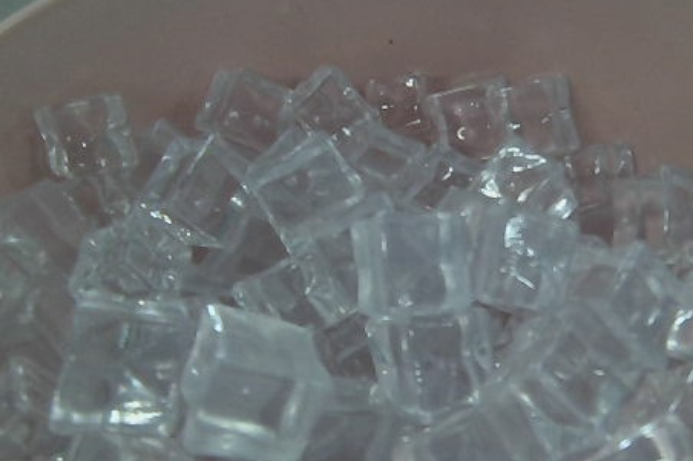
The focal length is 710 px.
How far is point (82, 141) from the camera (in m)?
0.174
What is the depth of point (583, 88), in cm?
20.4
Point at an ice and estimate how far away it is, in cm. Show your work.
Pixel: (255, 380)
Opposite edges: (185, 374), (321, 405)
Size in pixels = sqrt((321 - 185)^2 + (405 - 374)^2) = 139 px
Physical size ≈ 2.5 cm
Depth = focal length * physical size / size in pixels = 710 * 2.5 / 139 = 12.8 cm
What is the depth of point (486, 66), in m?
0.215
